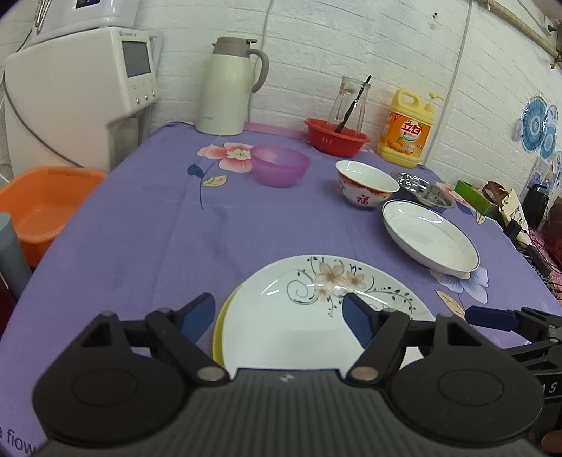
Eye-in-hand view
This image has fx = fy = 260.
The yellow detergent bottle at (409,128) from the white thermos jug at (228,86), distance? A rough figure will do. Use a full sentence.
A straight line from the yellow detergent bottle at (409,128) to the white thermos jug at (228,86) would be 51 cm long.
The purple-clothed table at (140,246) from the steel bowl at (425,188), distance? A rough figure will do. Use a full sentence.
A straight line from the purple-clothed table at (140,246) to the steel bowl at (425,188) would be 51 cm long.
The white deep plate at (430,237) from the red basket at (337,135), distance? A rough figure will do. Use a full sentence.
A straight line from the white deep plate at (430,237) to the red basket at (337,135) would be 33 cm long.
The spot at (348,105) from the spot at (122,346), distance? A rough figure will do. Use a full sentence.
A straight line from the spot at (348,105) to the spot at (122,346) would be 66 cm long.
